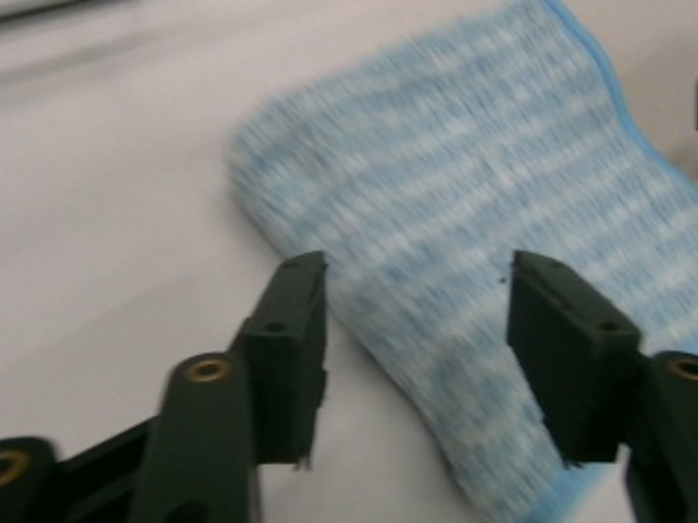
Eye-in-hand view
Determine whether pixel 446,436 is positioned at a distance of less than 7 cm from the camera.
No.
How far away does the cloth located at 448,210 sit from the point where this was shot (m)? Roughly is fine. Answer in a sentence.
In this image, the depth of the cloth located at 448,210 is roughly 0.16 m.
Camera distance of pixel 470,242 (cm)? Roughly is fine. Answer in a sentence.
Looking through the camera, pixel 470,242 is about 16 cm away.
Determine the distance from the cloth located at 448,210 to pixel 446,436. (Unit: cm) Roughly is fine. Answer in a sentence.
A string stretched from the cloth located at 448,210 to pixel 446,436 would measure 7 cm.
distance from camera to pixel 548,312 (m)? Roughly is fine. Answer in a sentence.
Pixel 548,312 sits 0.08 m from the camera.
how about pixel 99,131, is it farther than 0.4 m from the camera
No.
